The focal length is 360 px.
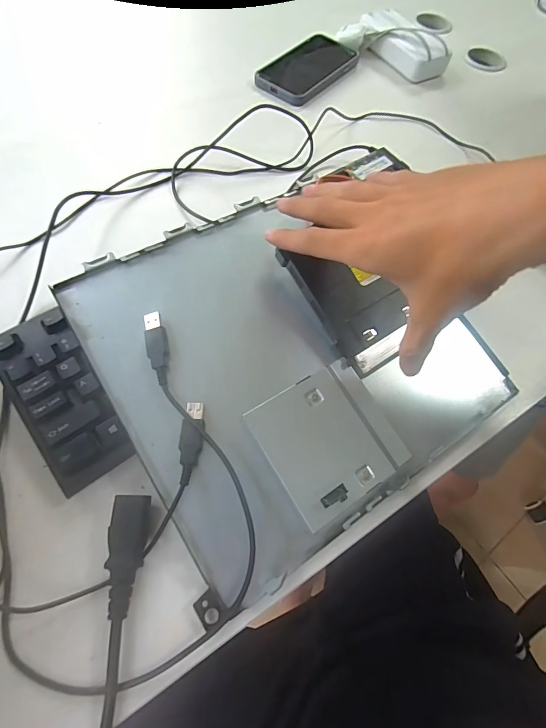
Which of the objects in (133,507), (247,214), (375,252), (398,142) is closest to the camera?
(375,252)

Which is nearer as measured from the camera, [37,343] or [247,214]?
[37,343]

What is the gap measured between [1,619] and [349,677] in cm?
32.7

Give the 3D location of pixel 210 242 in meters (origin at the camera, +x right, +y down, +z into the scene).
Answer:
(-0.055, -0.107, 0.315)

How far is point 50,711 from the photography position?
0.204m

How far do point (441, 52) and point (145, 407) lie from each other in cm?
62.0

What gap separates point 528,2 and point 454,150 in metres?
0.545

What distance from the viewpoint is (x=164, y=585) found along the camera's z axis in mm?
235

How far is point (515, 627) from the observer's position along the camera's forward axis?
0.477m

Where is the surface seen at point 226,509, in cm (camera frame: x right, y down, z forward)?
(-3.2, 10.2, 25.1)

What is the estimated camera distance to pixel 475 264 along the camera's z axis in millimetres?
174

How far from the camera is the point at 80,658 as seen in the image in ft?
0.708

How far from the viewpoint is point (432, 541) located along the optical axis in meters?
0.500

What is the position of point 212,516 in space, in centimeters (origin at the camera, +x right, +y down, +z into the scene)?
(-4.2, 10.5, 24.8)

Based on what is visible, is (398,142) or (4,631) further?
(398,142)

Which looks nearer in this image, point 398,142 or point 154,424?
point 154,424

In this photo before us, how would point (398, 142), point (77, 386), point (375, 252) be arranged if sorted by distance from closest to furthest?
point (375, 252) → point (77, 386) → point (398, 142)

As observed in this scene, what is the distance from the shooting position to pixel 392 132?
0.468 m

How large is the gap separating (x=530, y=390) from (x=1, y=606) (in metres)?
0.424

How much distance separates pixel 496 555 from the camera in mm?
954

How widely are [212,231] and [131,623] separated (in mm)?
296

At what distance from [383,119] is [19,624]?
62.2 cm

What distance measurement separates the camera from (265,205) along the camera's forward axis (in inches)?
13.29
